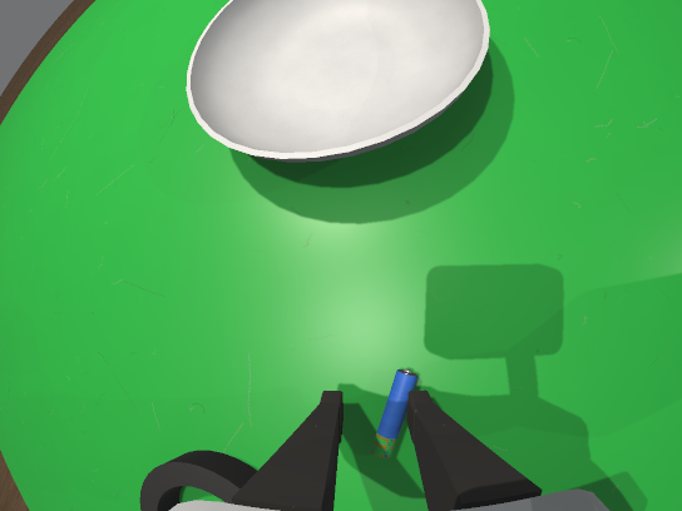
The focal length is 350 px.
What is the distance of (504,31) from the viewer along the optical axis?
0.182m

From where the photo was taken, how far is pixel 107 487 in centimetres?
18.9

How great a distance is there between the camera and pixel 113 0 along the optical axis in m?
0.328

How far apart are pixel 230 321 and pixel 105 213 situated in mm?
147

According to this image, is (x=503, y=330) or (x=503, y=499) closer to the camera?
(x=503, y=499)

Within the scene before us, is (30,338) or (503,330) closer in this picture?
(503,330)

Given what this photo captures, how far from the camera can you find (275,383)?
17.4cm

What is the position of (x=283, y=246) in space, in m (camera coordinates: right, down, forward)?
(-0.031, -0.005, 0.187)

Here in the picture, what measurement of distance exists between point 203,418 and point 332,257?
123 mm

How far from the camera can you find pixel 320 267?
18.0 cm

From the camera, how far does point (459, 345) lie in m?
0.157

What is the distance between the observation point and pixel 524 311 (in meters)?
0.152

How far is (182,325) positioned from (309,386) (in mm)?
87

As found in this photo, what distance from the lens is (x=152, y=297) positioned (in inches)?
7.97

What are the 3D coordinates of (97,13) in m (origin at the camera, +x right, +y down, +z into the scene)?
(-0.365, -0.356, 0.334)

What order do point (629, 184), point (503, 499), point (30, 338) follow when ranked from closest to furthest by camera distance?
point (503, 499), point (629, 184), point (30, 338)

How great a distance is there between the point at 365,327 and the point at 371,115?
0.381ft
